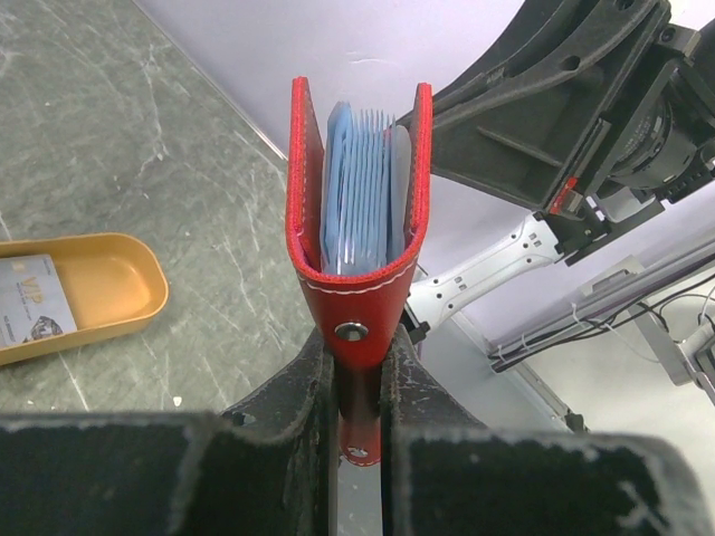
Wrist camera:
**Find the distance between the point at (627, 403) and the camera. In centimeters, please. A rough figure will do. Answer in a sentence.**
The depth is 108 centimeters.

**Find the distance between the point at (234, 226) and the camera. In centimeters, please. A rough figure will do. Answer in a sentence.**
The depth is 68 centimeters.

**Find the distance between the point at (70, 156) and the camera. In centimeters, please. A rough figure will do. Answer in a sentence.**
The depth is 58 centimeters.

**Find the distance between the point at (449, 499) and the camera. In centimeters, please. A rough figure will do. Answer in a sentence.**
The depth is 3 centimeters.

